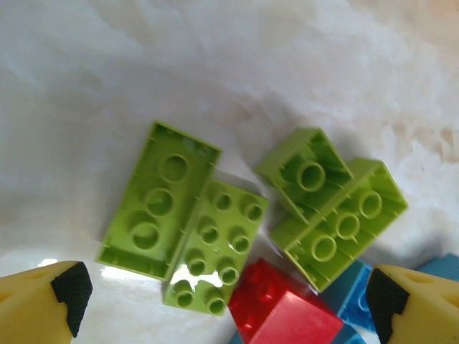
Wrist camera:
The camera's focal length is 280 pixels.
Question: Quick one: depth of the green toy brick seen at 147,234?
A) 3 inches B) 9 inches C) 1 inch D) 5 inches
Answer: D

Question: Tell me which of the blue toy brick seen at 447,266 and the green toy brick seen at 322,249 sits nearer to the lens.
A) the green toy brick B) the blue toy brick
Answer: A

